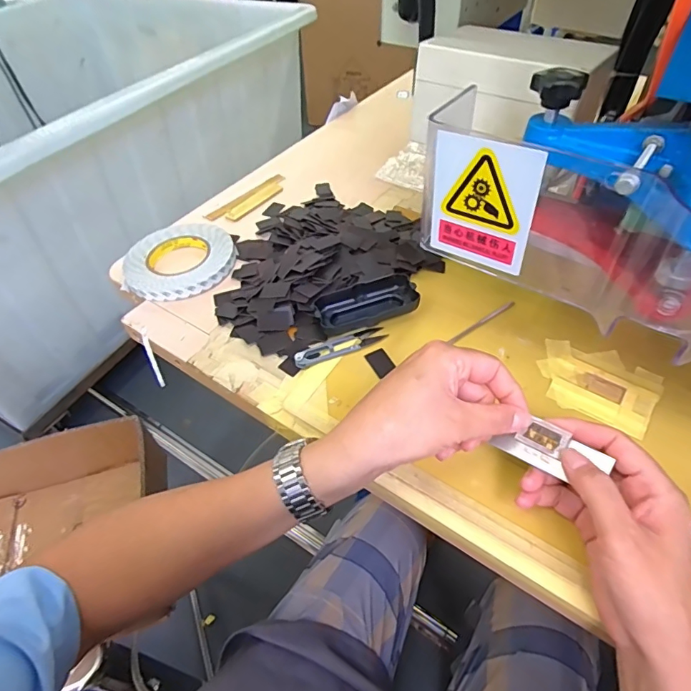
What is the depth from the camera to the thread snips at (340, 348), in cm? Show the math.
Opposite edges: (293, 362), (381, 332)
True size across the view: about 9.9 cm
Apparent size = sqrt((381 - 293)^2 + (362 - 332)^2) = 93 px
Focal length: about 460 px
Distance from the camera = focal length * true size / apparent size = 460 * 9.9 / 93 = 49.0 cm
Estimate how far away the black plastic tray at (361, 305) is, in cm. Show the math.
Opposite edges: (318, 320), (416, 288)
True size across the view: about 11.4 cm
Apparent size = sqrt((416 - 318)^2 + (320 - 288)^2) = 103 px
Distance from the camera = focal length * true size / apparent size = 460 * 11.4 / 103 = 50.9 cm
